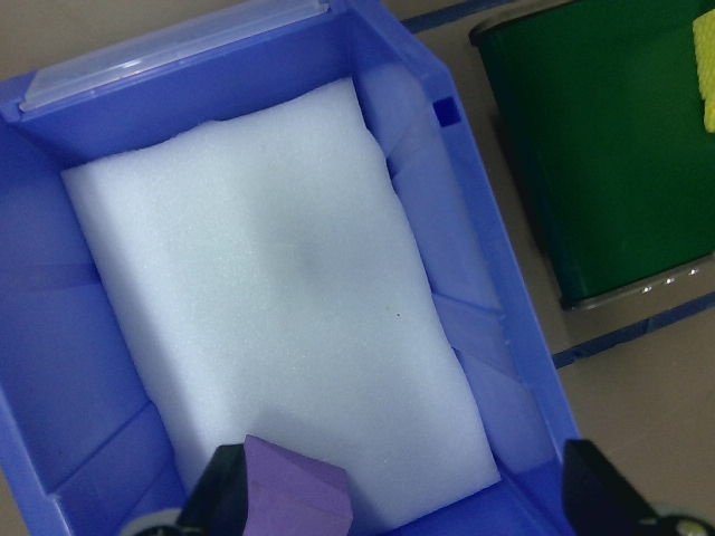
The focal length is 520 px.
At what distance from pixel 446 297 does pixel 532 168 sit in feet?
0.268

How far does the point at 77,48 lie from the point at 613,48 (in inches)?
12.02

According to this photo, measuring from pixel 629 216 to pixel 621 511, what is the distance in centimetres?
19.7

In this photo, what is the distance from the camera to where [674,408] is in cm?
34.6

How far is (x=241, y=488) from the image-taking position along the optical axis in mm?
136

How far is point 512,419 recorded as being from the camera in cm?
23.9

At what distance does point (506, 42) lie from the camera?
0.264 metres

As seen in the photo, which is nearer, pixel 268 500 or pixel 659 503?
pixel 268 500

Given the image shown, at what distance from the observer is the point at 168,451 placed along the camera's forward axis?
283 millimetres

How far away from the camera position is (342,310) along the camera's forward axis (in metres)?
0.297

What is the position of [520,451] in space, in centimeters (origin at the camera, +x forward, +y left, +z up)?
(24.9, -7.6, -8.8)

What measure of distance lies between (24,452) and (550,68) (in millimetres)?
287

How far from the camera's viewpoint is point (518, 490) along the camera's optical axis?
0.930 feet

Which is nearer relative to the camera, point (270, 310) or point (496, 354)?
point (496, 354)

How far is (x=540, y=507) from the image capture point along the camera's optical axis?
0.836 feet

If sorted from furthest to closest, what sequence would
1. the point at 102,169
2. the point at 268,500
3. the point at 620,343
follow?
the point at 620,343, the point at 102,169, the point at 268,500

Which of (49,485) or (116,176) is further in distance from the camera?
(116,176)

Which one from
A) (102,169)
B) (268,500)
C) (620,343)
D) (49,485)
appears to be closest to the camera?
(49,485)

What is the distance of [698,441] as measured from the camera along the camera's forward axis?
0.348 metres

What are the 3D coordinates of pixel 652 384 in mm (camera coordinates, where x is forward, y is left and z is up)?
(345, -195, -78)

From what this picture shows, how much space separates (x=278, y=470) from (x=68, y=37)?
0.280 m

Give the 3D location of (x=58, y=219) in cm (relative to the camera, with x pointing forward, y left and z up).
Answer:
(26.5, 15.6, 2.5)
